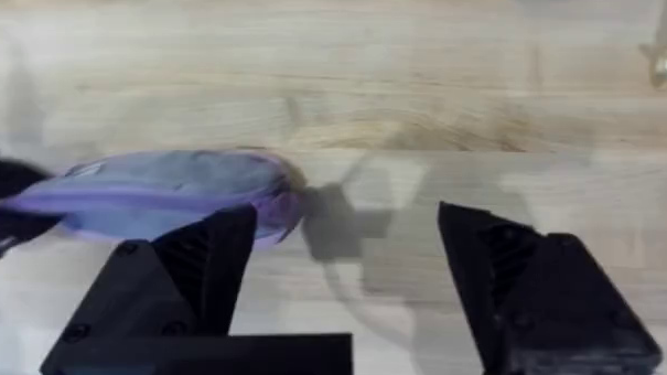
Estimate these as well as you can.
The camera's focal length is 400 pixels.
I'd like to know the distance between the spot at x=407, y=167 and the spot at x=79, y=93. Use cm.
It comes to 31.9 centimeters.
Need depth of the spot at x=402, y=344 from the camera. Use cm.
Roughly 34.8 centimeters from the viewpoint.
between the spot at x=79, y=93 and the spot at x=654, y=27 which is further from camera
That would be the spot at x=79, y=93.
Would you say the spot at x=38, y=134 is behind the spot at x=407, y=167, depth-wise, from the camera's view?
yes
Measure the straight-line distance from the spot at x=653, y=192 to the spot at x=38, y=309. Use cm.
The distance is about 56.2 centimeters.
